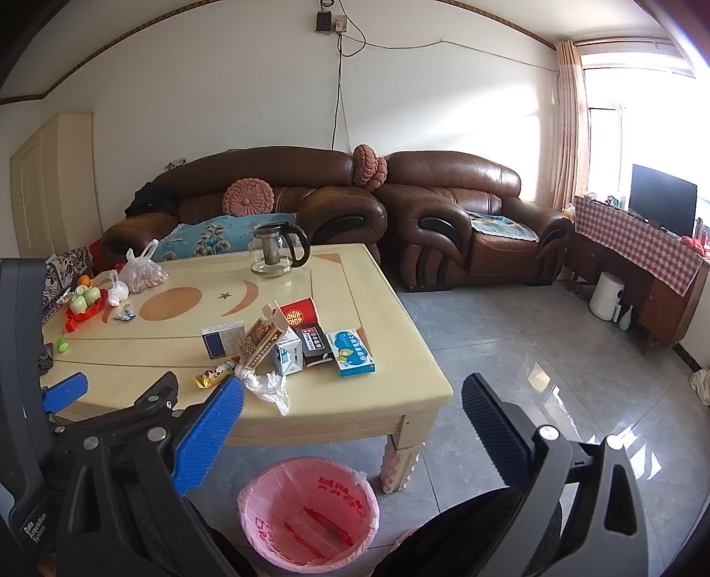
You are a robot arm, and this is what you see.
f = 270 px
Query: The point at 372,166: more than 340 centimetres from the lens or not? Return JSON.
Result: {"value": false}
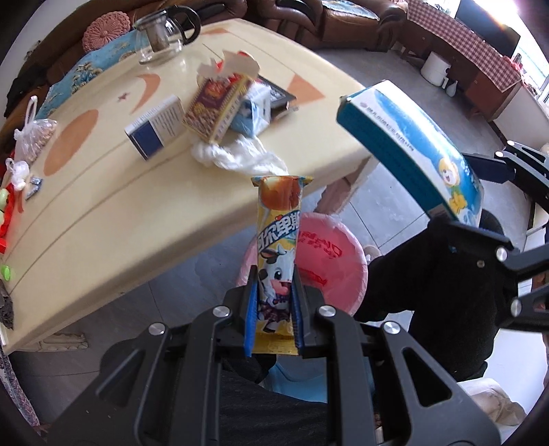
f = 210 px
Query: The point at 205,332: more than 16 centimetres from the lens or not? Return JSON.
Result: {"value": false}
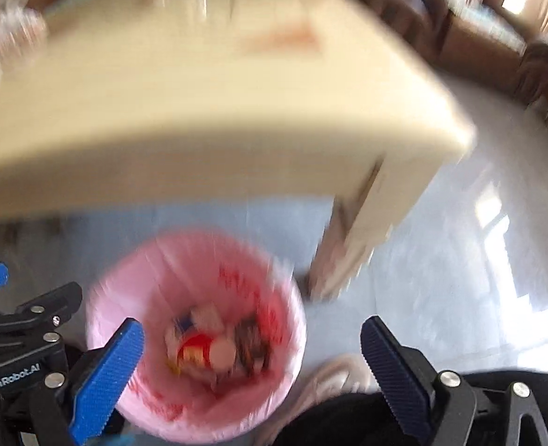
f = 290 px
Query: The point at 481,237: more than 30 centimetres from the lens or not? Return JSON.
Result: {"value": true}
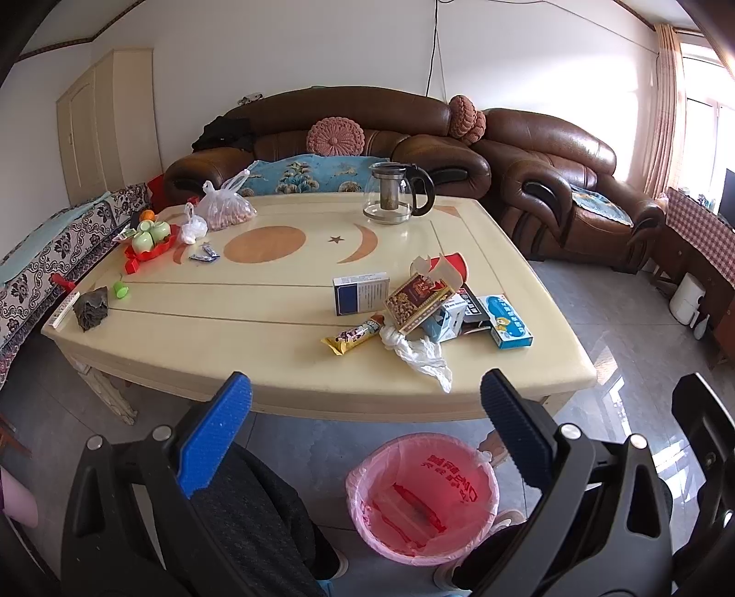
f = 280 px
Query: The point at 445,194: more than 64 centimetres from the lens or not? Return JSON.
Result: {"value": true}
